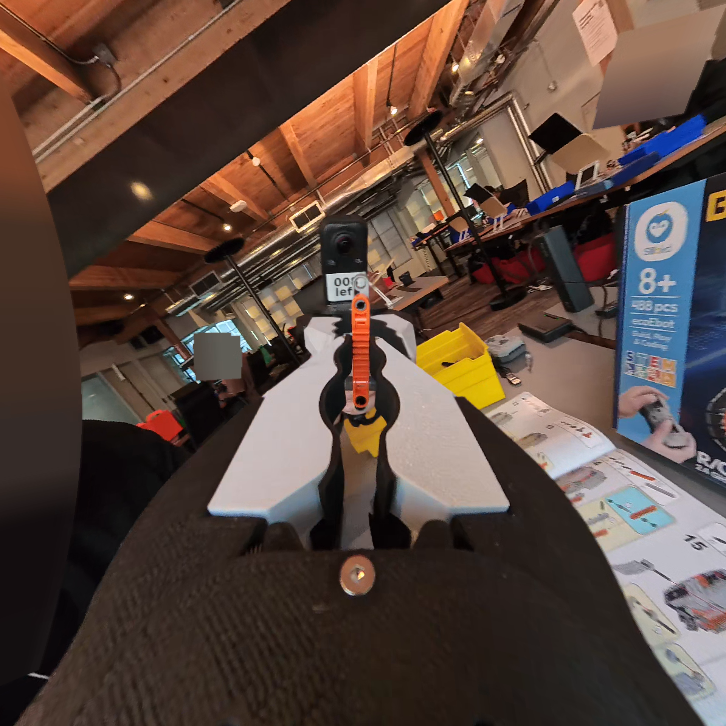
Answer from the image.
larger camera distance the open instruction booklet at 597,499 or the orange toothed beam at 360,334 - The open instruction booklet.
the blue robot-kit box at 667,314 z distance from camera - 25 centimetres.
depth reading for the point at 610,689 - 4 centimetres.
dist the open instruction booklet at 597,499 to the point at 714,217 - 24 centimetres.
farther item, the point at 583,146 vs the point at 722,400 - The point at 583,146.
d(the orange toothed beam at 360,334, the blue robot-kit box at 667,314) - 28 centimetres.
